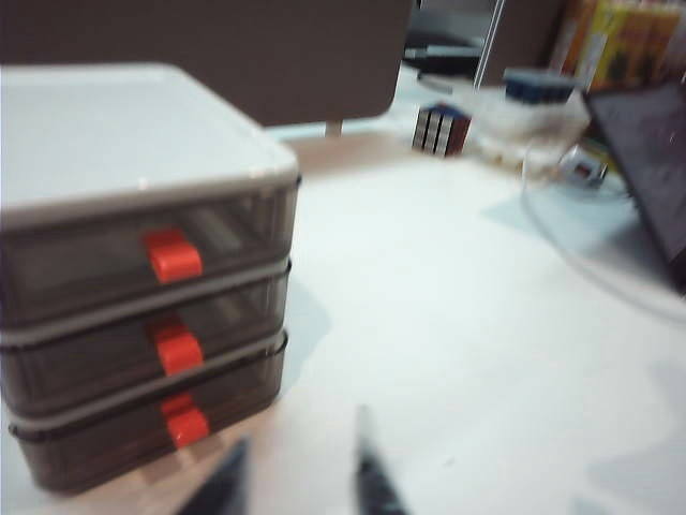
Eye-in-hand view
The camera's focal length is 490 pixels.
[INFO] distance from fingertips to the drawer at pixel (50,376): 6.3 inches.
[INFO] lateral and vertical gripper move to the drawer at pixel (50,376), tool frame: Left by 4.6 inches, down by 2.4 inches.
